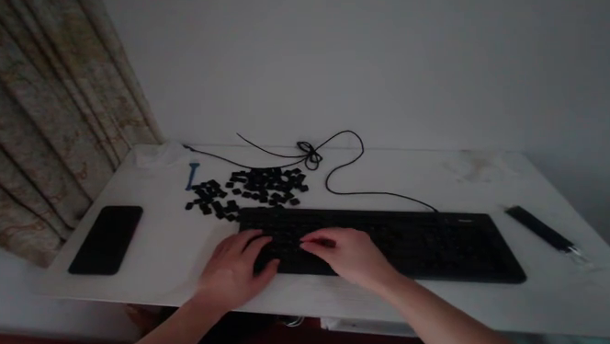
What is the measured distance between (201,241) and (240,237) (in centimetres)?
8.4

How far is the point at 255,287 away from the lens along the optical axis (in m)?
0.381

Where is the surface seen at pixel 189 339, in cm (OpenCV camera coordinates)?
(-13.2, 25.8, 30.2)

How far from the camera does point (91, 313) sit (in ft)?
1.736

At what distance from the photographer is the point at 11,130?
10.86 inches

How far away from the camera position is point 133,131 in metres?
0.588

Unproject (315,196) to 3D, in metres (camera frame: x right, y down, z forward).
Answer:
(0.015, 0.062, 0.551)

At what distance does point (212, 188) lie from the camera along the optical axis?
1.801 feet

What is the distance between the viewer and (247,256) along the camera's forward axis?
1.288 feet

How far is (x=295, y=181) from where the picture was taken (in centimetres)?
58.3

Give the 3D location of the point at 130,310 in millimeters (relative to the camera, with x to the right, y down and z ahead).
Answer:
(-484, 512, 704)

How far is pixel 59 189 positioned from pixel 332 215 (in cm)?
45.0

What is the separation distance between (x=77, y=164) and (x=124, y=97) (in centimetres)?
19.3

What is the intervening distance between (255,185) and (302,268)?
0.228 metres

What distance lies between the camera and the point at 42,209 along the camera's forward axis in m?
0.359

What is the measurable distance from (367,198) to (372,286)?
0.245 meters

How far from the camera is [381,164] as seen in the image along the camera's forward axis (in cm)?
63.8
